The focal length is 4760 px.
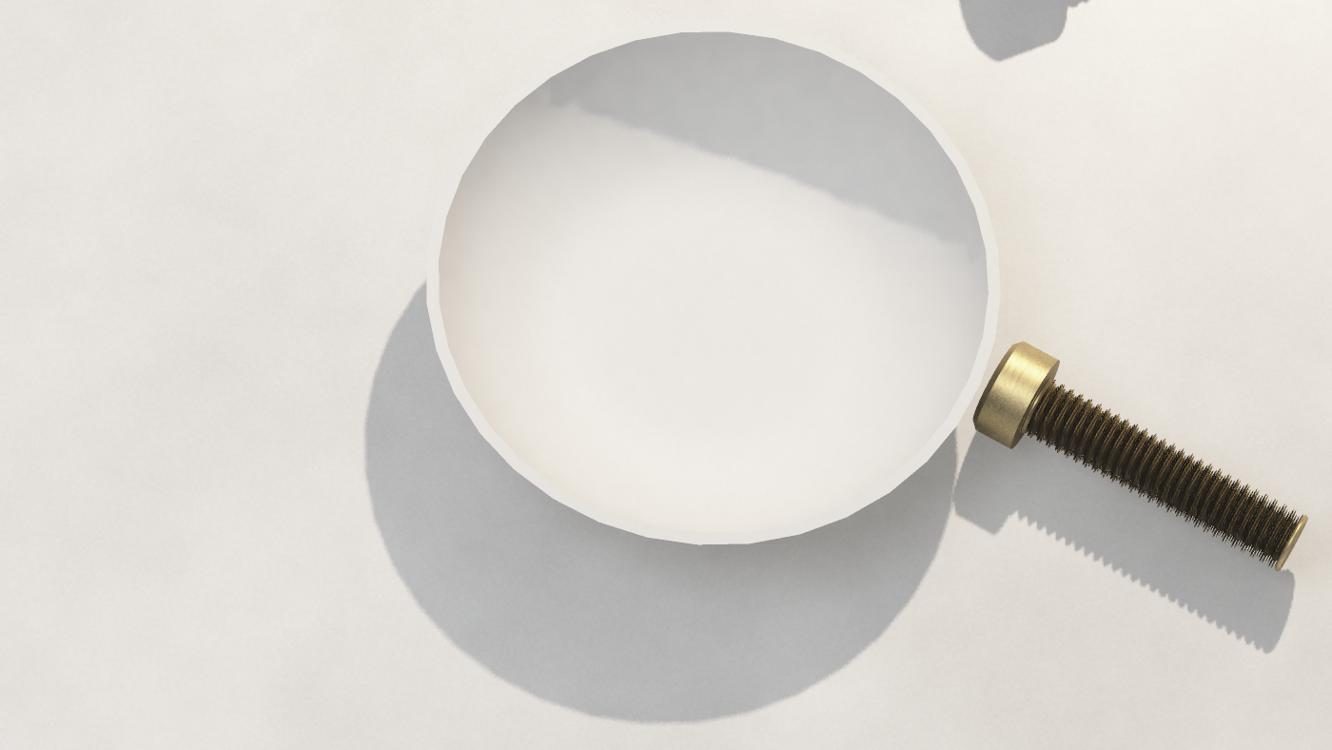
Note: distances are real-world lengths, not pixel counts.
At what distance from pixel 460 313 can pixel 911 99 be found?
4.89 inches

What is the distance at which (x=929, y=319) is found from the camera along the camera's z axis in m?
1.174

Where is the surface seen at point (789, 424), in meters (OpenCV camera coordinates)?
(0.030, 0.012, 1.172)

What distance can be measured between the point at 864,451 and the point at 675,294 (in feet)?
0.213

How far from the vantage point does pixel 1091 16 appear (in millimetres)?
1223

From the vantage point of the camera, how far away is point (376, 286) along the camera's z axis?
118.8 cm

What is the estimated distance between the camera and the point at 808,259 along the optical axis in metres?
1.190

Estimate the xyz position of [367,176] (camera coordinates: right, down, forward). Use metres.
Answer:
(-0.075, -0.050, 1.200)

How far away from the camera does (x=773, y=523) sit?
1.141 metres

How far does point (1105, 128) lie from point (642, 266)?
0.410ft

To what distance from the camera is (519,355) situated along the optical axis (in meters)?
1.171

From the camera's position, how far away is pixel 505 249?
1179 mm

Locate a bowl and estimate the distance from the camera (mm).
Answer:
[713, 283], 1187 mm

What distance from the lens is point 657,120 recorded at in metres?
1.195

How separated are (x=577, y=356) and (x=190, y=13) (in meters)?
0.138
